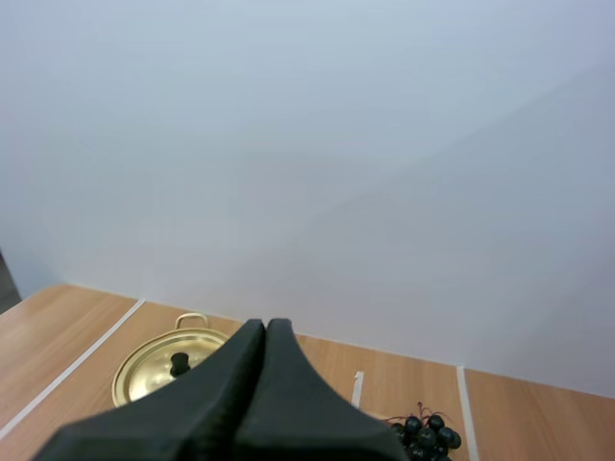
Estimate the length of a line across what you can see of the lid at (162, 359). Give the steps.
Real size ≈ 15.1 cm
Edge pixels: (113, 397), (208, 325)
Size in pixels = √((208 − 113)² + (397 − 325)²) = 119 px
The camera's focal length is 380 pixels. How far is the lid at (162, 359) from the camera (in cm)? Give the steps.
Distance from the camera = focal length × real size ÷ size in pixels = 380 × 15.1 ÷ 119 = 48.2 cm
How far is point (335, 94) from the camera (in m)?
0.478
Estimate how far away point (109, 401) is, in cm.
52.2
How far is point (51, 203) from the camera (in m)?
0.709
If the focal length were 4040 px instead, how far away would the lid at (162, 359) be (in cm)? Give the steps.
Distance from the camera = focal length × real size ÷ size in pixels = 4040 × 15.1 ÷ 119 = 512.6 cm
